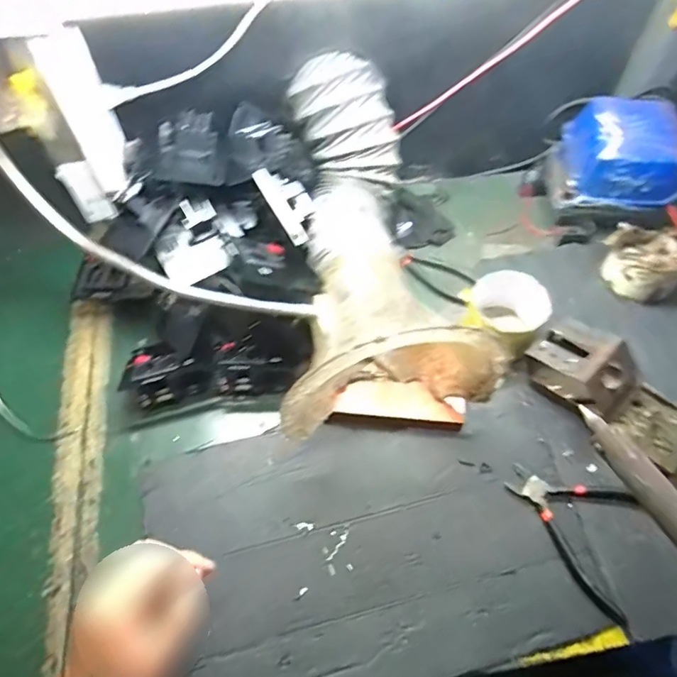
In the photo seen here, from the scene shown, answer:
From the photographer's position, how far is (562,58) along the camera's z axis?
0.664m

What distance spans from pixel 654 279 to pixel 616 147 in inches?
6.27

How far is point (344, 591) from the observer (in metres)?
0.479

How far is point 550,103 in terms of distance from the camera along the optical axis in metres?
0.717

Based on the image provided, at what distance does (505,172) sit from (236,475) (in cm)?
57.4

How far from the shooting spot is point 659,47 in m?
0.596

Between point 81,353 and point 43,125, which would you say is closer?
point 43,125

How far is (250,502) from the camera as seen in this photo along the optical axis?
1.726 feet

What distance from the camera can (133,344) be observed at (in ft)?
2.051

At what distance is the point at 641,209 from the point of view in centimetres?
64.6

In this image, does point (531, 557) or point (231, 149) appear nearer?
point (531, 557)

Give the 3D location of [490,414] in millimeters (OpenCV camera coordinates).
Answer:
(167, 84, 569)

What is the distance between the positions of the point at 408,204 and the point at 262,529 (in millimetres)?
453

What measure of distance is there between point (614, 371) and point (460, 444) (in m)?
0.176

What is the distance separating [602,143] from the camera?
1.986 ft

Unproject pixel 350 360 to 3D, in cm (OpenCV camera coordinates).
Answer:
(0.9, 1.7, 41.0)

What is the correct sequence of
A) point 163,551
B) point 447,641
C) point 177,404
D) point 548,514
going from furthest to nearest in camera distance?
point 177,404
point 548,514
point 447,641
point 163,551

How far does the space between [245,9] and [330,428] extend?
0.436 m

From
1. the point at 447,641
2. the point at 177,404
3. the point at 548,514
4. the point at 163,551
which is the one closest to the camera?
the point at 163,551

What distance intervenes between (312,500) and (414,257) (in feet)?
1.105

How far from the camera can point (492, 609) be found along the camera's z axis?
46.8 cm

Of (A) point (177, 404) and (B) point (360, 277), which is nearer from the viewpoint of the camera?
(B) point (360, 277)

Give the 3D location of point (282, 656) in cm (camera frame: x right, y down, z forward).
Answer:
(-4.9, 27.7, 45.2)
